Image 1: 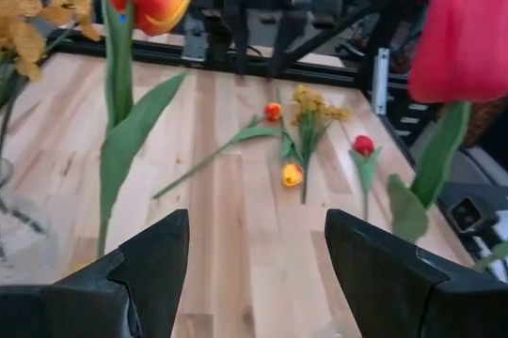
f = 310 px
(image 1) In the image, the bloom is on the left.
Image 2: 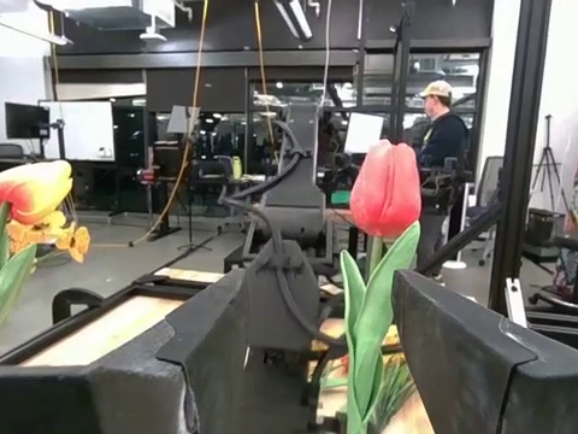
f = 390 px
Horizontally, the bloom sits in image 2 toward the left.
